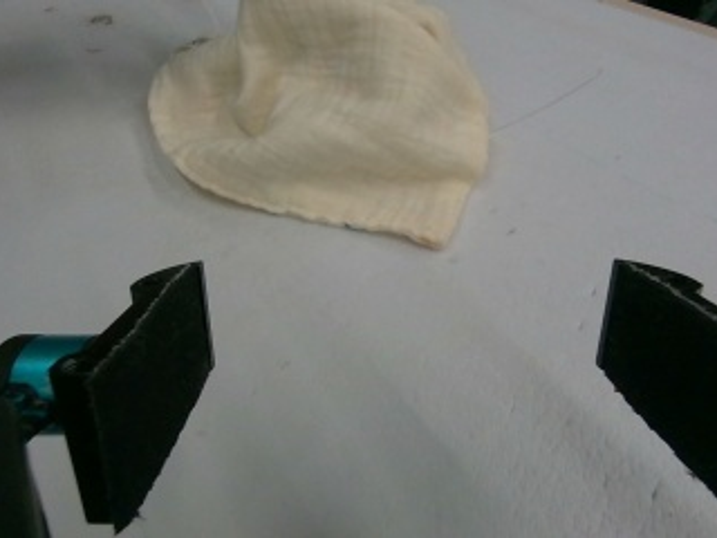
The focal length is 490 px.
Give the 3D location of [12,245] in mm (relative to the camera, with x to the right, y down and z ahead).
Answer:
(-148, -10, 205)

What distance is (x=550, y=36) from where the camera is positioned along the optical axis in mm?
351

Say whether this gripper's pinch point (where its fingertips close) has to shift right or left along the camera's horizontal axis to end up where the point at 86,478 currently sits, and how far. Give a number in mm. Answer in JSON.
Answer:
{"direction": "left", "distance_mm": 44}

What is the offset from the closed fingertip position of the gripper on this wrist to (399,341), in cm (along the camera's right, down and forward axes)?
(0.7, 1.9, 6.0)

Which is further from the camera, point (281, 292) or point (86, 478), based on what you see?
point (281, 292)

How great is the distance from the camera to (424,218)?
0.21 metres

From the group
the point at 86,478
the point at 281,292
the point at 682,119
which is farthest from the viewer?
the point at 682,119

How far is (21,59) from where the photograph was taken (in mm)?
324

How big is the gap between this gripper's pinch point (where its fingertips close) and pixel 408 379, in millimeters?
59

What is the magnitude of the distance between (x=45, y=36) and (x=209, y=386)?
332 millimetres

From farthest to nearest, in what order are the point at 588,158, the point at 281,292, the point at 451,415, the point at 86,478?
the point at 588,158
the point at 281,292
the point at 451,415
the point at 86,478

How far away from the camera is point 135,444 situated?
71 millimetres

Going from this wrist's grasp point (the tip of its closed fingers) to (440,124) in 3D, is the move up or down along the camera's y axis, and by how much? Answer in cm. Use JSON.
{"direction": "up", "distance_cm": 7.2}

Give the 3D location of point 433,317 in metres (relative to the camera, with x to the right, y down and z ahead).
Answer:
(0.028, 0.018, 0.180)

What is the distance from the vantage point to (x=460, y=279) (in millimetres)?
192

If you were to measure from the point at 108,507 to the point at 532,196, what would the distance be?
0.691 feet

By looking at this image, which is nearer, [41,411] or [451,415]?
[41,411]

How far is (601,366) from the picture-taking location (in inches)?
3.97

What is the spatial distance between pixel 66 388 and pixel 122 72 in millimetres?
310

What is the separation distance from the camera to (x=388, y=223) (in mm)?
212

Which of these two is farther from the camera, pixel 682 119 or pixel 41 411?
pixel 682 119

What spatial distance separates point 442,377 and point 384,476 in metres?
0.04

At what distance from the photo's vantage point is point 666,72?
1.031ft

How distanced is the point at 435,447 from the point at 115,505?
0.331 ft

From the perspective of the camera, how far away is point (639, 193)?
0.23 m

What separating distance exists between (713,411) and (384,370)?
0.335ft

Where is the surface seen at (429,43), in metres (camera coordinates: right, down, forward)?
(0.032, -0.102, 0.221)
